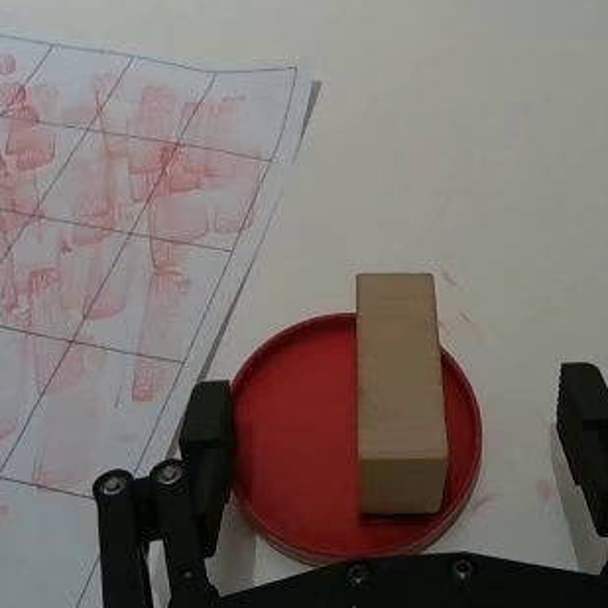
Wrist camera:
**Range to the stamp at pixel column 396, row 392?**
Depth: 15.2 centimetres.

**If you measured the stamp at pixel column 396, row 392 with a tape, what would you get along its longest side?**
around 5.0 centimetres

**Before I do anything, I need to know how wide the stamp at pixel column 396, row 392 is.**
1.7 centimetres, roughly.

